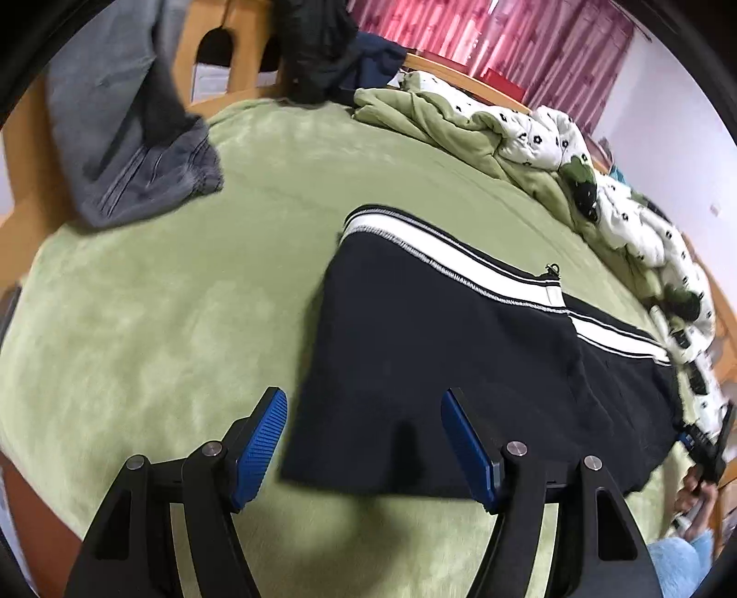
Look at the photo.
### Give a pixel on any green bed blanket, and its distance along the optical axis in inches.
[161, 322], 6.2 in

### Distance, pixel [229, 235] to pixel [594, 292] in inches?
24.7 in

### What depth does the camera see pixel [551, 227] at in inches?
22.2 in

